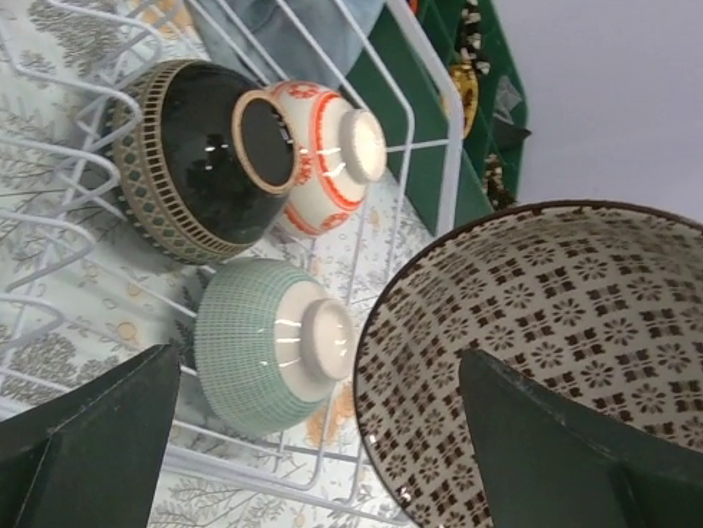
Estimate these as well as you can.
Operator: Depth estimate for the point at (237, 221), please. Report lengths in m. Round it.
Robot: 0.28
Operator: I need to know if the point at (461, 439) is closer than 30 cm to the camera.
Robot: yes
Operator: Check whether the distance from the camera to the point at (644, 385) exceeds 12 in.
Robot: no
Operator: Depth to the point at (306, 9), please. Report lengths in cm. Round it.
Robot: 37
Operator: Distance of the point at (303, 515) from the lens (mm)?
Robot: 412
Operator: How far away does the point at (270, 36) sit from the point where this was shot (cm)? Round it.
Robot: 39
